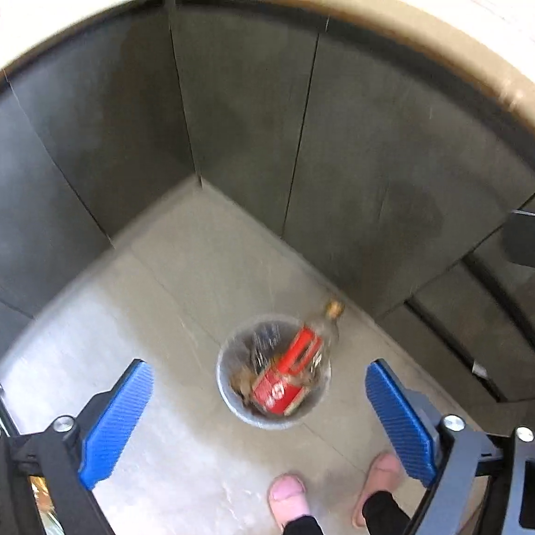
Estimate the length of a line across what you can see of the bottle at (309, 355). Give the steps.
Physical span: about 20.8 cm
Endpoints: (261, 410), (336, 325)
Span in pixels = sqrt((336 - 261)^2 + (410 - 325)^2) = 113 px
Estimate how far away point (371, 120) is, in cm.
30.5
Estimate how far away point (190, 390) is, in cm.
64.7
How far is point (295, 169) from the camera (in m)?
0.487
